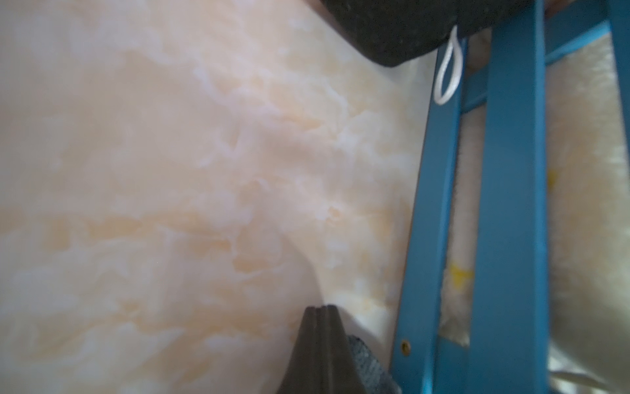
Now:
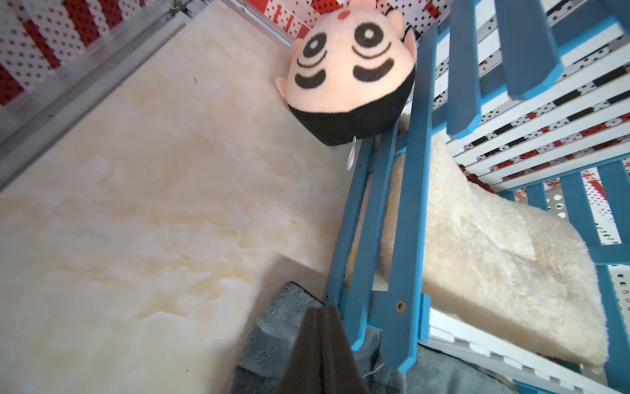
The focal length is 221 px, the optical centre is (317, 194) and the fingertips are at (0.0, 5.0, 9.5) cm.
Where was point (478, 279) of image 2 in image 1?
out of view
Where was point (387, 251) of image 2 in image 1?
[586, 294]
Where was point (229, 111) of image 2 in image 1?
[198, 11]
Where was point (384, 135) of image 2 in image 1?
[500, 27]
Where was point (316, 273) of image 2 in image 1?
[379, 300]
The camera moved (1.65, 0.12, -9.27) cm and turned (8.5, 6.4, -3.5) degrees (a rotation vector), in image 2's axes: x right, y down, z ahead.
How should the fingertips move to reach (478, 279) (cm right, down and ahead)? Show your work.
In image 1: out of view, so can't triangulate
Depth ≈ 16.9 cm
Right of the camera ≈ 12.3 cm
Down from the camera ≈ 6.1 cm
Offset = (right, down, depth) − fingertips = (12.3, 6.1, 16.9) − (0.0, 5.0, 9.5) = (12.3, 1.1, 7.4) cm
Between the fingers? no
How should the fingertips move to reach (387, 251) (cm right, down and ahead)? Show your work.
In image 1: (586, 294)
Lens distortion: small
Corrected for the turn = (586, 294) rotated by (-8.5, -6.4, 3.5) degrees = (543, 337)
Shift in x = 543 − 387 = 156 px
Pixels from centre = 543 − 317 = 226 px
Depth = (focal length × move right − pixels from centre × move ahead) ÷ shift = (221 × 1.65 − 226 × (-9.27)) ÷ 156 = (364.65 − (-2095.02)) ÷ 156 = 2459.67 ÷ 156 = 15.8 cm
Right of the camera ≈ 5.0 cm
Down from the camera ≈ 3.8 cm
Offset = (right, down, depth) − fingertips = (5.0, 3.8, 15.8) − (0.0, 5.0, 9.5) = (5.0, -1.2, 6.3) cm
Between the fingers? no
